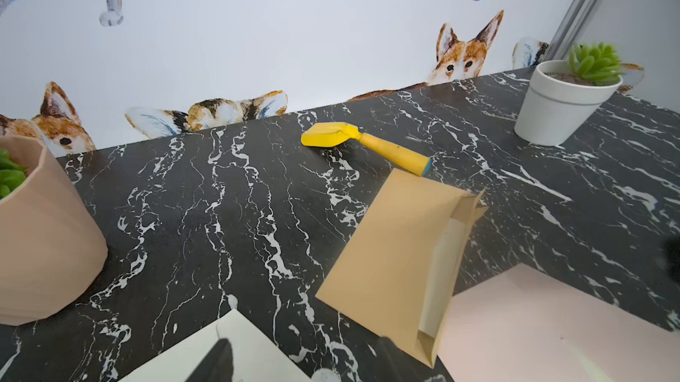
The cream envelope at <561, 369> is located 0.23 m from the end effector's fingertips.
